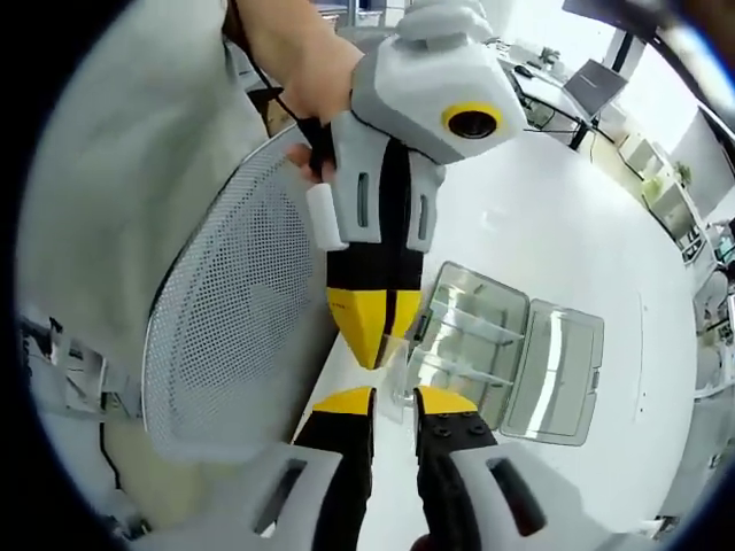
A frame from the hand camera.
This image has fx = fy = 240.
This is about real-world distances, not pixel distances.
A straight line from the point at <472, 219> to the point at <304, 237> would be 25 centimeters long.
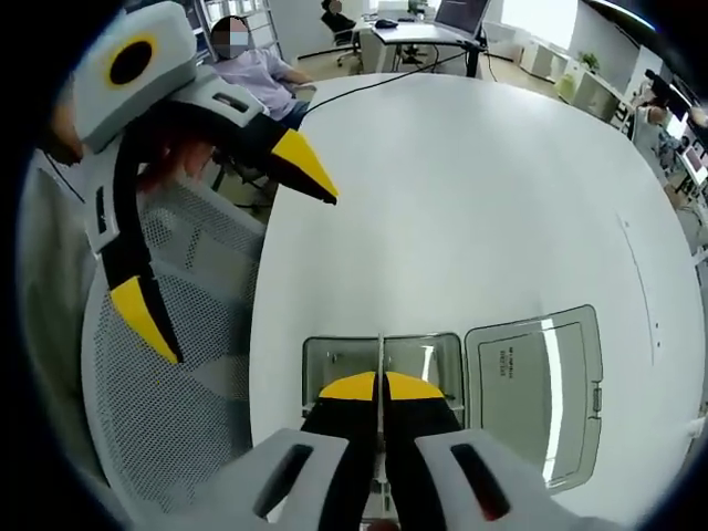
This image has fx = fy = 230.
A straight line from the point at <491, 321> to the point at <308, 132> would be 40 centimeters long.
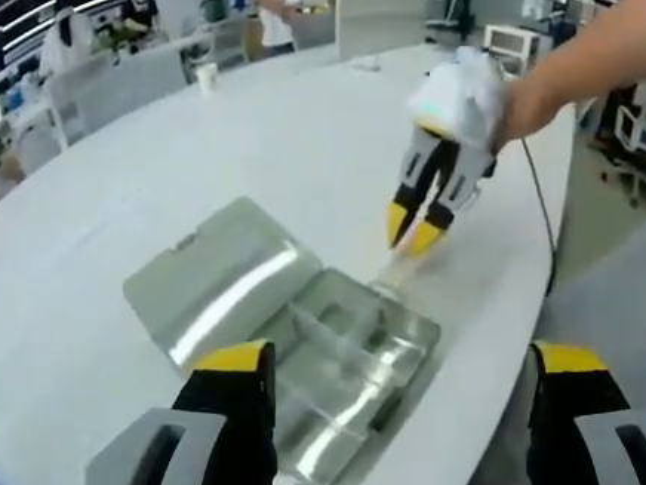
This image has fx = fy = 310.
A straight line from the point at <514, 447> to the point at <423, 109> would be 29 centimeters long.
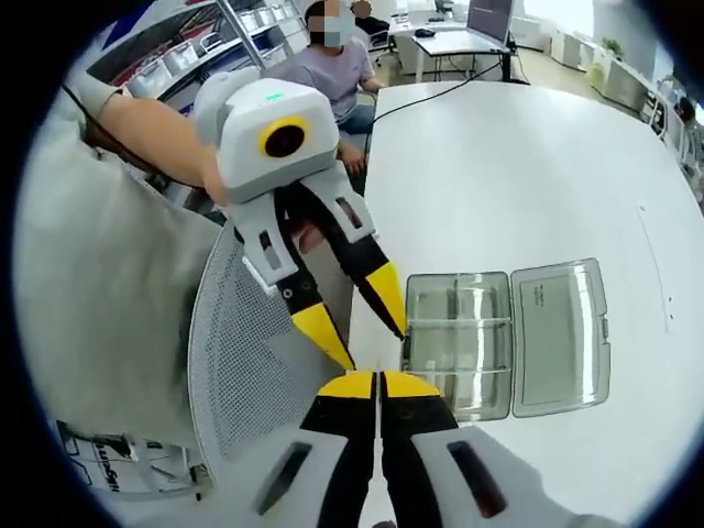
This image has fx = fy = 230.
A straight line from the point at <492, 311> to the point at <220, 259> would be 33 centimeters long.
